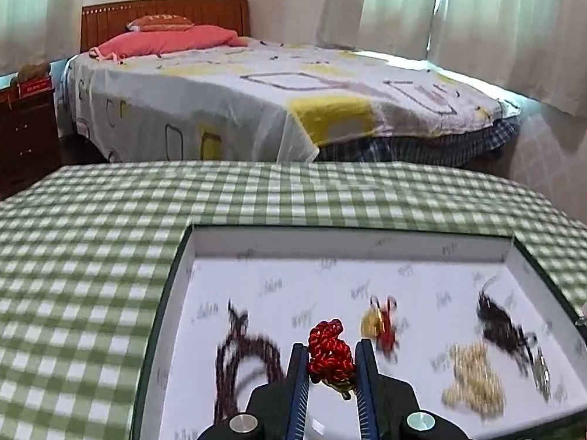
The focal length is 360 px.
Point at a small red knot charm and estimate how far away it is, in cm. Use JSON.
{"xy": [329, 355], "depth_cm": 11.3}
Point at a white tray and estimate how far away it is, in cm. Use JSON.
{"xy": [291, 278], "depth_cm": 30.3}
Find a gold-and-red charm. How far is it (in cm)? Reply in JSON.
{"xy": [378, 326], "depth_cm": 26.1}
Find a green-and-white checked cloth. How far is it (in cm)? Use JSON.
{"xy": [60, 339], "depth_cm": 21.1}
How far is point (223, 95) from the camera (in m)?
0.637
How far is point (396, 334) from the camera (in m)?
0.266
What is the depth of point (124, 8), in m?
1.563
